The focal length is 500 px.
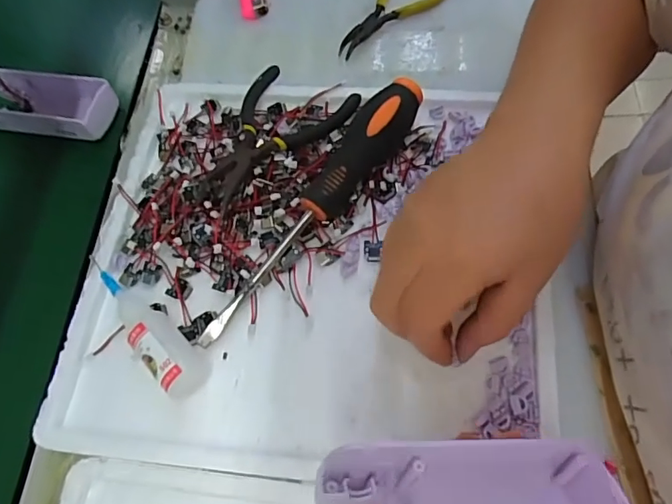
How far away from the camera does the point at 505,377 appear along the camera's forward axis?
0.872ft

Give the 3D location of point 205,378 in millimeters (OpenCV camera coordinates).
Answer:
(-73, 71, 286)

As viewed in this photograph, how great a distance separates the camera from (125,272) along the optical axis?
1.039 ft

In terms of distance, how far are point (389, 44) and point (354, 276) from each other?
0.687 ft

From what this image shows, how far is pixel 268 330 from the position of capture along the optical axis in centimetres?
29.1

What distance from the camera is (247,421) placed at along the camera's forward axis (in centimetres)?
27.3

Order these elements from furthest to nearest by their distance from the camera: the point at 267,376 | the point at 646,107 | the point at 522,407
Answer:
the point at 646,107
the point at 267,376
the point at 522,407

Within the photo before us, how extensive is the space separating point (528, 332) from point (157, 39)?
37.4 centimetres

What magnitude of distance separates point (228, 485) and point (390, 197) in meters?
0.186

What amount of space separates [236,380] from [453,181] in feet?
0.527

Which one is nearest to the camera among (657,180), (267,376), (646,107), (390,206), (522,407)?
(657,180)

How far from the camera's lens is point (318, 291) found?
297 mm

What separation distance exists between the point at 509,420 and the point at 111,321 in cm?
23.1

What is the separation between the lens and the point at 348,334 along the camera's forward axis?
287mm

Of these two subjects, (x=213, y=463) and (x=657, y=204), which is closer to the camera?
(x=657, y=204)

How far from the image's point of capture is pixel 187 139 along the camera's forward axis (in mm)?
351

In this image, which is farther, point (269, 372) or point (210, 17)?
point (210, 17)

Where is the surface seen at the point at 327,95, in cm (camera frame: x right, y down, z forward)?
(-0.6, -11.2, 35.4)

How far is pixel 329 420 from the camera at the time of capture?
0.268 meters

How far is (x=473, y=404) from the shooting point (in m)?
0.263

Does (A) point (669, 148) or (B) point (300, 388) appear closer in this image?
(A) point (669, 148)

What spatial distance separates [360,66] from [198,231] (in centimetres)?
18.5

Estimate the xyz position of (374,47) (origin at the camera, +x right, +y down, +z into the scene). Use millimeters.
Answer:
(31, -163, 394)
